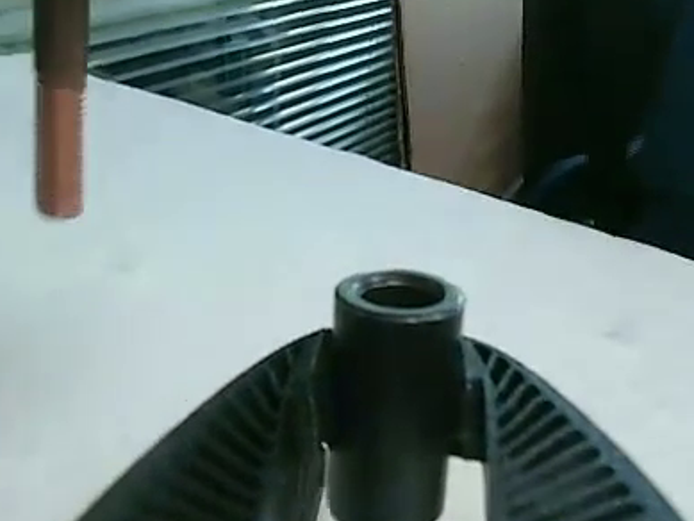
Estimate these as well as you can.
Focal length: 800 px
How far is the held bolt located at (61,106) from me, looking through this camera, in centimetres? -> Close to 16.3 centimetres.
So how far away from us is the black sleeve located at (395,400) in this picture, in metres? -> Approximately 0.118 metres.
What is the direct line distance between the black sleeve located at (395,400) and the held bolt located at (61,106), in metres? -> That's roughly 0.092 metres.
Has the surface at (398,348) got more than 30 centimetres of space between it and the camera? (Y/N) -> N
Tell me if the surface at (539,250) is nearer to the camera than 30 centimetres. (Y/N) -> N
